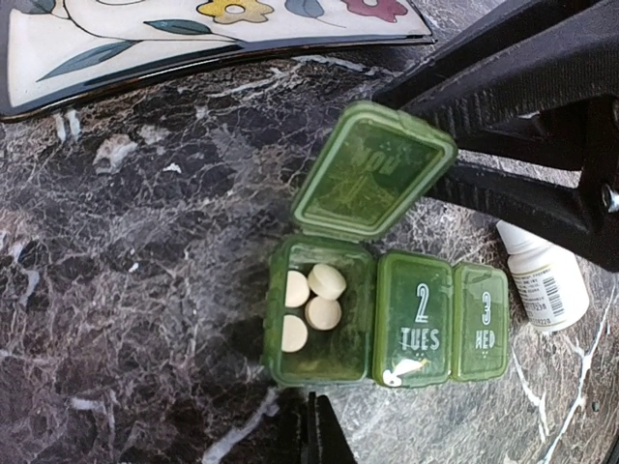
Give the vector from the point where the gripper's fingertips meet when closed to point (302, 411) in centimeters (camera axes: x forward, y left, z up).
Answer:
(0.3, 0.2, -0.2)

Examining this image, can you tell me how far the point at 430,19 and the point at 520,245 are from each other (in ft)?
0.564

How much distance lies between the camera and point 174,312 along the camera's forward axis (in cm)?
9.3

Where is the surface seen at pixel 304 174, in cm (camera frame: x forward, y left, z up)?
(12.0, -0.1, 2.2)

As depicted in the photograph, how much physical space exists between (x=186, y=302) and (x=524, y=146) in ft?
0.401

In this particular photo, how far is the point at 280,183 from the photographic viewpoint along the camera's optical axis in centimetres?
11.6

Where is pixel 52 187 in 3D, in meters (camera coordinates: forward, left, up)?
(0.088, 0.083, 0.015)

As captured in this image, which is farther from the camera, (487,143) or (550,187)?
(487,143)

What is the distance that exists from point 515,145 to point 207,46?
0.113 meters

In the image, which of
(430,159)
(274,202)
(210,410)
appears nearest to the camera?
(430,159)

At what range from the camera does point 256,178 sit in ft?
0.373

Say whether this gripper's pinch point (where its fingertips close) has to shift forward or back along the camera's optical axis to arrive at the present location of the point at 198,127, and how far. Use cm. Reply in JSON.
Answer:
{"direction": "forward", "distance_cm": 1.9}

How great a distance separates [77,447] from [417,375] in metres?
0.105

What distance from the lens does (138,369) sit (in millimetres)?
84

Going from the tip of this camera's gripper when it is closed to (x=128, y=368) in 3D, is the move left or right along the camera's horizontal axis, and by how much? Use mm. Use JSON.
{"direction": "left", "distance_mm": 53}

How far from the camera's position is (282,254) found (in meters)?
0.088

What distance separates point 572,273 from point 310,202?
12.9cm

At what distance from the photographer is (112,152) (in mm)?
98

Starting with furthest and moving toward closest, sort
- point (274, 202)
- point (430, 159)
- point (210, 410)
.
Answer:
point (274, 202), point (210, 410), point (430, 159)

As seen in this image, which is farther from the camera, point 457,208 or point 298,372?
point 457,208

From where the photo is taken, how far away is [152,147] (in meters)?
0.104

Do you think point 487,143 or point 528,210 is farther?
point 487,143

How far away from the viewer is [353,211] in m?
0.082

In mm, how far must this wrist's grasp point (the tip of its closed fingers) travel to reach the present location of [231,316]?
38

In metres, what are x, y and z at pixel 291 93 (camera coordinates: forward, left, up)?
(0.129, 0.004, 0.058)

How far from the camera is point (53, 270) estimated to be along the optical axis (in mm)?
82

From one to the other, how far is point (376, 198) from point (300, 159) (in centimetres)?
5.1
